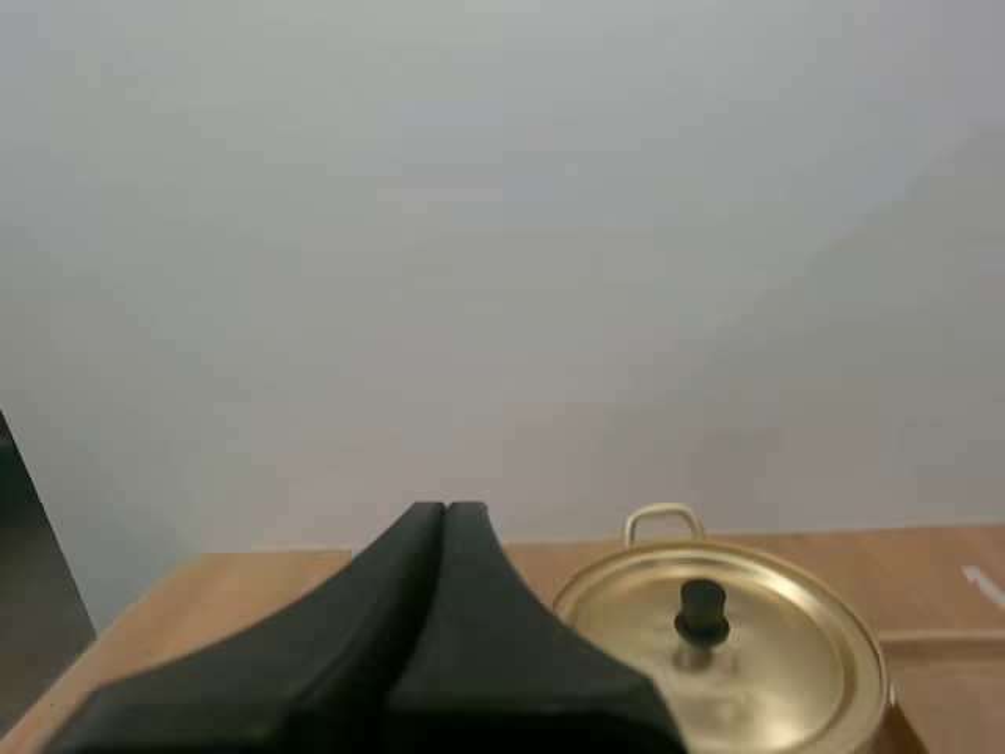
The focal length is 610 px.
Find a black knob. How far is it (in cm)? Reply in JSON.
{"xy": [702, 627], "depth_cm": 31.4}
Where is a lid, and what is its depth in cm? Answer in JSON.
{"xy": [762, 663], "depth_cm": 30.3}
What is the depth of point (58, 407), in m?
0.524
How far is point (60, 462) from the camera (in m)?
0.543
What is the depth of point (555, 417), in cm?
50.7
